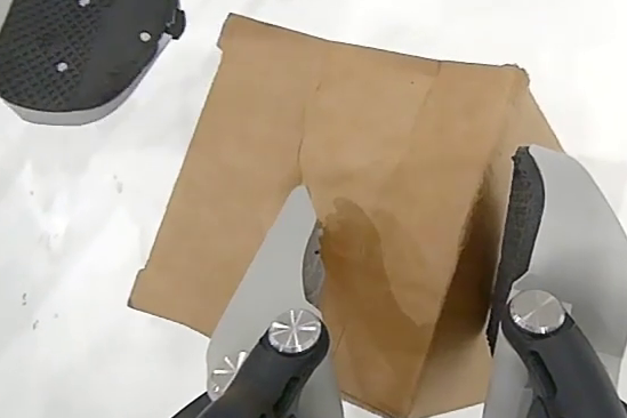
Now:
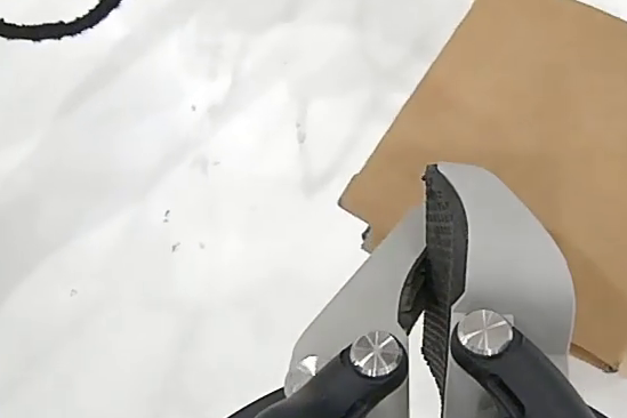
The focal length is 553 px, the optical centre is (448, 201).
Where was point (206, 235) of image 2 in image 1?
[62, 320]
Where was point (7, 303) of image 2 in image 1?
out of view
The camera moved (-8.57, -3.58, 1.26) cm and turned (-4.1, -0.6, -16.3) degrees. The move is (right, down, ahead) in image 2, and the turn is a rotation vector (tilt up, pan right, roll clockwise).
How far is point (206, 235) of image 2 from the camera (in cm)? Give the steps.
In image 1: (62, 320)
Lens distortion: small
Without the rotation = (62, 320) rotated by (4.1, 0.6, 16.3) degrees = (61, 169)
Shift in x = 61 - 206 = -145 px
Pixels from centre = 61 - 448 = -387 px
Depth = (focal length × move right - pixels from centre × move ahead) / shift = (553 × (-8.57) - (-387) × 1.26) / (-145) = (-4739.21 - (-487.62)) / (-145) = -4251.59 / (-145) = 29.3 cm
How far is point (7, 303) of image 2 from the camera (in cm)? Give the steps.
In image 1: out of view, so can't triangulate
Estimated depth ≈ 33.3 cm
